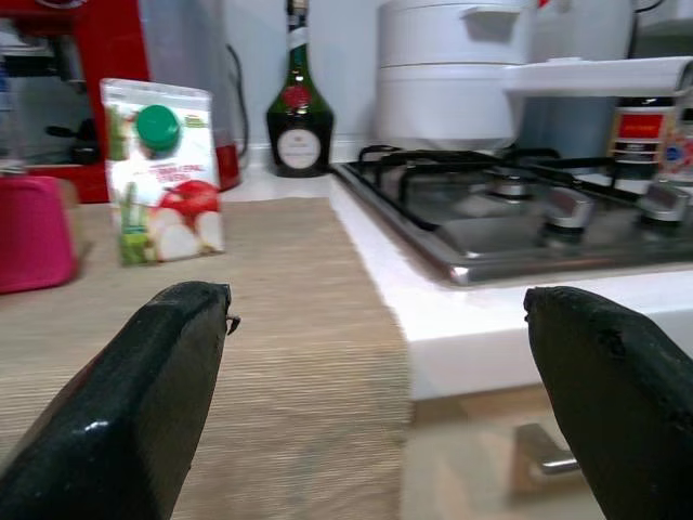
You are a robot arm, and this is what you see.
Is the spot at pixel <613, 482> less than 160 mm away from where the picture was taken?
yes
How far away does the spot at pixel <643, 367> sit from the point where this was shot?
64 mm
Camera-to-spot at pixel <488, 304> range?
235 mm
Would you say the spot at pixel <54, 269> sits under 600 mm away from the camera?
yes
In this picture, how far from the camera is the spot at pixel <266, 324>?
212 mm
Depth estimate for the spot at pixel <371, 437>, please.
201 mm
